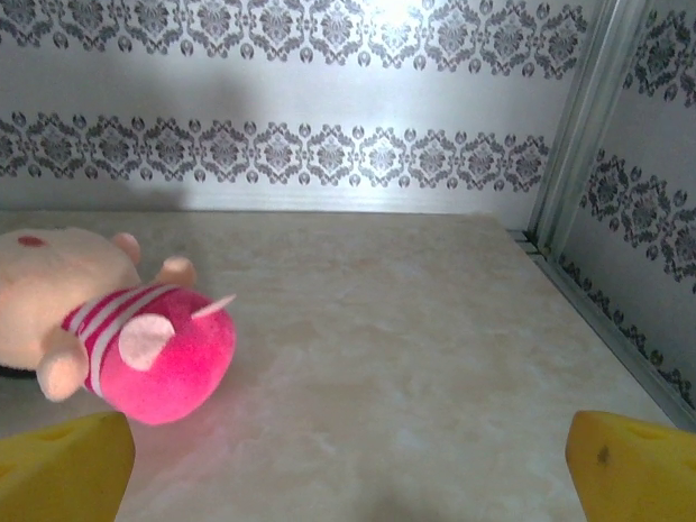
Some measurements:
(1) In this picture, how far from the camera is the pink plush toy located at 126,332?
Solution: 22.6 cm
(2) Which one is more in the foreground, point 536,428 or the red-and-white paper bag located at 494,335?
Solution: not found
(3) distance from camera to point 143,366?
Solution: 23.0 cm
